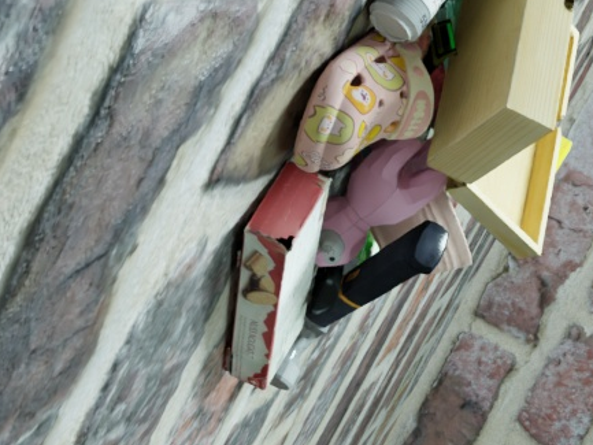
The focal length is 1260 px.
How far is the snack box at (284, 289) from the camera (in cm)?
104.4
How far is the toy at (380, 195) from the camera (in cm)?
111.4
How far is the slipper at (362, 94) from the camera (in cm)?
97.3
